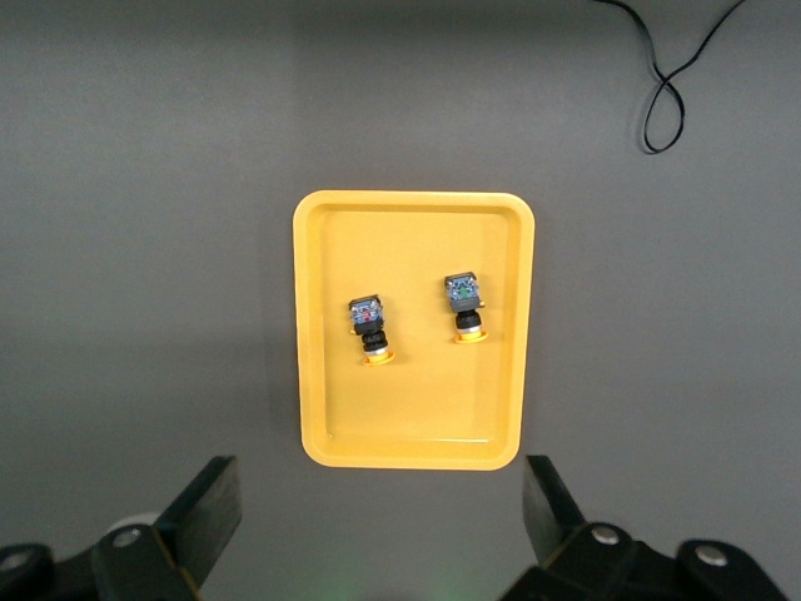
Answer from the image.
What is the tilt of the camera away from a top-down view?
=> 13°
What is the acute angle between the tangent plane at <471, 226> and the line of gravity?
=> 90°
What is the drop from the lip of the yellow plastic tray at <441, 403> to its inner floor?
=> 0.027 m
